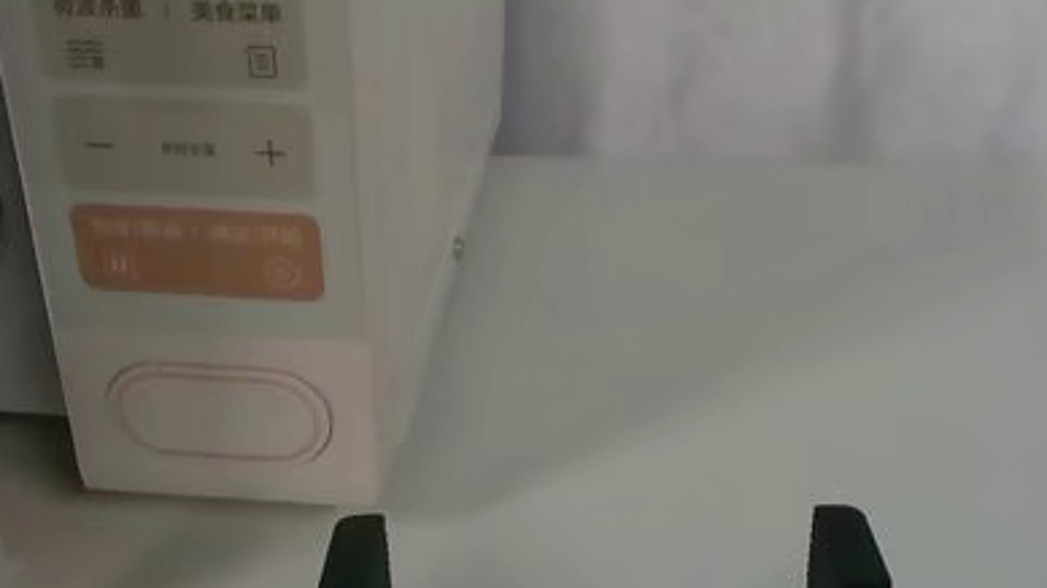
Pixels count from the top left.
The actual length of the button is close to 55 millimetres.
